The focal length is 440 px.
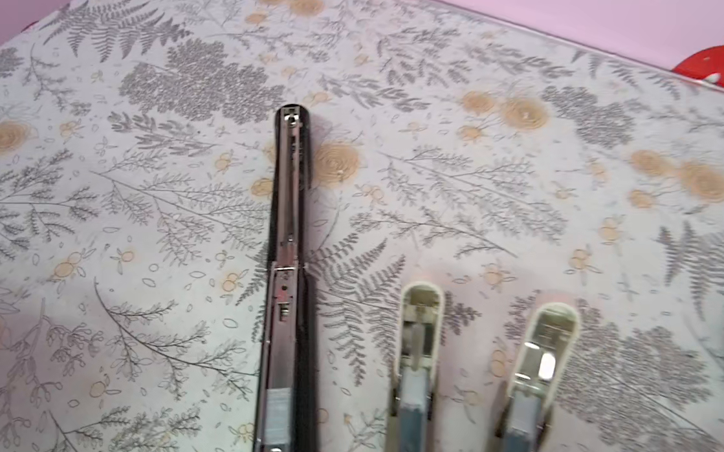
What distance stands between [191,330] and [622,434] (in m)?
0.26

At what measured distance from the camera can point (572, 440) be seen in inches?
8.90

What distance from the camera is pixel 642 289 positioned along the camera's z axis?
28.0 cm

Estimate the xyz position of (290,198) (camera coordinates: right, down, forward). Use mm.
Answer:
(-48, -16, 302)

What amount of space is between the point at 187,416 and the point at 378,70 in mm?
321

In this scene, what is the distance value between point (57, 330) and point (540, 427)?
11.71 inches

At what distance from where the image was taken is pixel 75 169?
36.7 centimetres

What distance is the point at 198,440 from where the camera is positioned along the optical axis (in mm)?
237

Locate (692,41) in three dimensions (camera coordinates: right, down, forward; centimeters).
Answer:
(31.3, -16.1, 41.7)

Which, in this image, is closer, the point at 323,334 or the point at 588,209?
the point at 323,334

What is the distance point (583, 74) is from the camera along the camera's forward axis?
0.41m

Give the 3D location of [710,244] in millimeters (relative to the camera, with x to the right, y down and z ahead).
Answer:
(248, 13, 298)

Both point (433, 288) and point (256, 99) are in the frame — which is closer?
point (433, 288)

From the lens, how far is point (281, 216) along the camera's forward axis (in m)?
0.29

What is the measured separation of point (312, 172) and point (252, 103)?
99 mm

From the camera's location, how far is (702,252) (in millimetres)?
294

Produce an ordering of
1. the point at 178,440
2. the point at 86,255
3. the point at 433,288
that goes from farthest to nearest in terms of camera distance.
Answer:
the point at 86,255
the point at 178,440
the point at 433,288

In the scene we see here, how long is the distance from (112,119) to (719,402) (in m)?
0.49

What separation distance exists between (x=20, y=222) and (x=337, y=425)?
0.917 ft

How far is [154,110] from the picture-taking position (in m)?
0.41

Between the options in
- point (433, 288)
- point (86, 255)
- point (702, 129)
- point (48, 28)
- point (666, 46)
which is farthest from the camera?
point (48, 28)

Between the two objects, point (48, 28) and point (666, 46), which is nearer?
point (666, 46)

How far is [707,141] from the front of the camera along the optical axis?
356 millimetres
